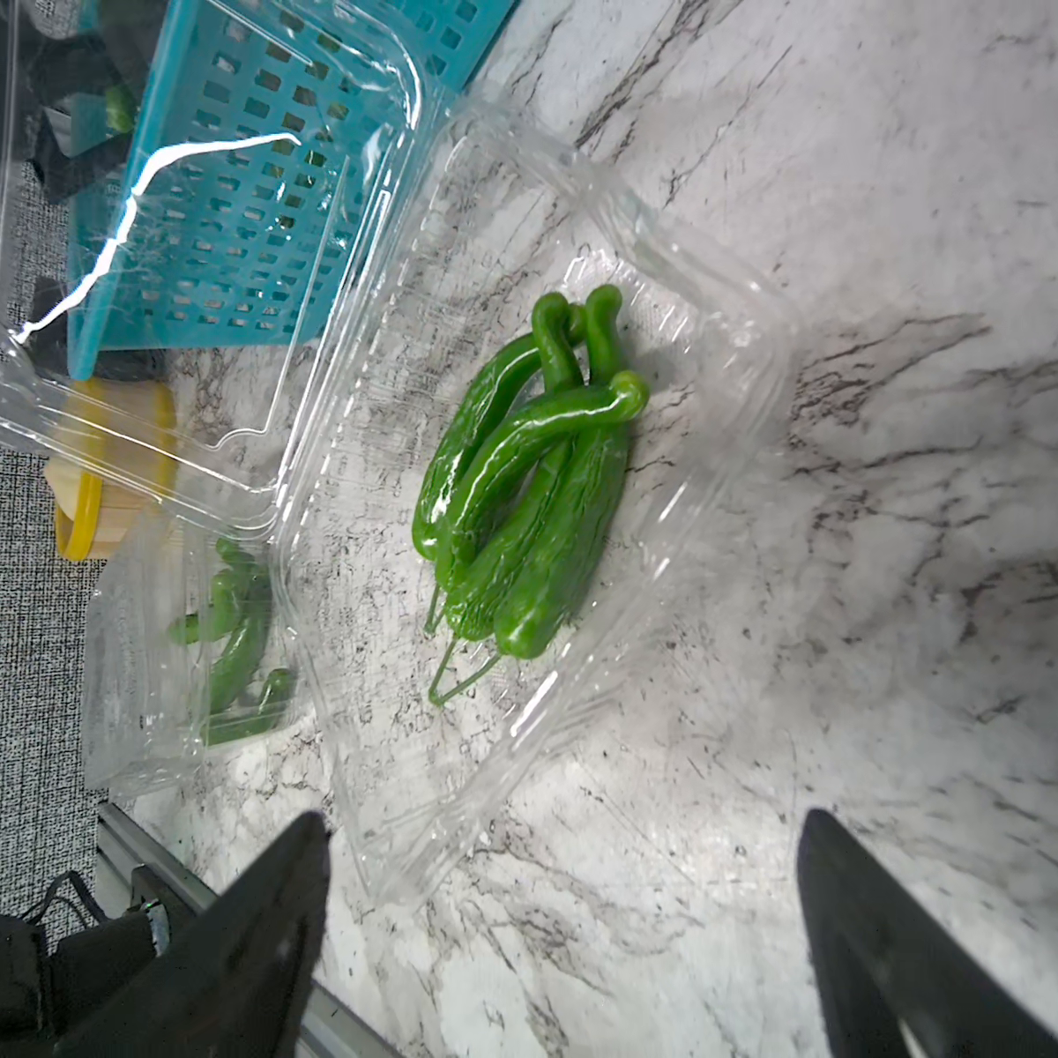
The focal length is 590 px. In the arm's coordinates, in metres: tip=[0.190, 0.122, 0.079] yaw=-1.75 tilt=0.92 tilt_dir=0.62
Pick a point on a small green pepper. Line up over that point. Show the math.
Small green pepper: pixel (599, 406)
Going straight down, the gripper lands at: (762, 763)
Offset right in the picture ≈ -0.032 m
Offset up in the picture ≈ 0.086 m
Picture right, in the arm's axes = (cos(yaw), sin(yaw)) = (cos(-1.75), sin(-1.75)) = (-0.178, -0.984)
Picture up, in the arm's axes = (-sin(yaw), cos(yaw)) = (0.984, -0.178)
Move = offset right × picture right + offset up × picture up = -0.032 × (-0.178, -0.984) + 0.086 × (0.984, -0.178) = (0.090, 0.016) m
Goal = tip + move = (0.190, 0.122) + (0.090, 0.016) = (0.280, 0.138) m
Length of the move = √(0.090² + 0.016²) = 0.091 m
Lined up before the move (within 0.02 m)? 0.091 ≥ 0.02, so no
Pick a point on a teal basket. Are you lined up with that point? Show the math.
Teal basket: pixel (229, 258)
Going straight down, the gripper lands at: (762, 763)
Offset right in the picture ≈ -0.210 m
Offset up in the picture ≈ 0.174 m
Picture right, in the arm's axes = (cos(yaw), sin(yaw)) = (cos(-1.75), sin(-1.75)) = (-0.178, -0.984)
Picture up, in the arm's axes = (-sin(yaw), cos(yaw)) = (0.984, -0.178)
Move = offset right × picture right + offset up × picture up = -0.210 × (-0.178, -0.984) + 0.174 × (0.984, -0.178) = (0.209, 0.176) m
Goal = tip + move = (0.190, 0.122) + (0.209, 0.176) = (0.399, 0.298) m
Length of the move = √(0.209² + 0.176²) = 0.273 m
Lined up (within 0.02 m)? 0.273 ≥ 0.02, so no
